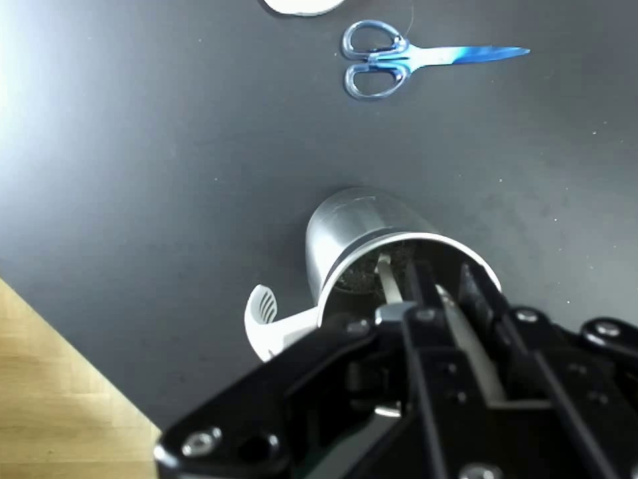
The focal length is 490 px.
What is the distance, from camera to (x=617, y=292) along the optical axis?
17.70 inches

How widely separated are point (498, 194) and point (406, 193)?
0.085 metres

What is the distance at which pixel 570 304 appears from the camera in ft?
1.479

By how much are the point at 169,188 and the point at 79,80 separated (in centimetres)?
10.8

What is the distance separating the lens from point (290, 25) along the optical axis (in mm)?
406

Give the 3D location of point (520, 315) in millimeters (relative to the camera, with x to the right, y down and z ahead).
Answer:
(53, 20, 125)

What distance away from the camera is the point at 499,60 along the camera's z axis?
0.412 meters

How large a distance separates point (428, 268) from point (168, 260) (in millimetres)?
325

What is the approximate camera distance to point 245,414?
0.091m

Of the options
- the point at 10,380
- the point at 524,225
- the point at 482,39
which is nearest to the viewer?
the point at 482,39

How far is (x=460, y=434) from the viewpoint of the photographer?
0.246 feet

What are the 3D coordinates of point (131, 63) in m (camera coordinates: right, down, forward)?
(-0.151, -0.142, 0.411)

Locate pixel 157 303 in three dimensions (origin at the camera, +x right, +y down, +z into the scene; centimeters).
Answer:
(-14.2, 5.7, 44.6)

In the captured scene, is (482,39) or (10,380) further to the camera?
(10,380)

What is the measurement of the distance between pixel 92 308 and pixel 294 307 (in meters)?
0.175

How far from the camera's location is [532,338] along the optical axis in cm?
11.3

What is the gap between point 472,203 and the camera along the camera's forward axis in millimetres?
433

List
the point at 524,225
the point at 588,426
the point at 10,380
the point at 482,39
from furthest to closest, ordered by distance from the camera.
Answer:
the point at 10,380
the point at 524,225
the point at 482,39
the point at 588,426

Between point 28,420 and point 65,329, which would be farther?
point 28,420

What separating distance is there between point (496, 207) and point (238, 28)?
270 mm

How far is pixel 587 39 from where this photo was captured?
0.410 metres

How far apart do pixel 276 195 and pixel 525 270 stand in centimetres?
24.1
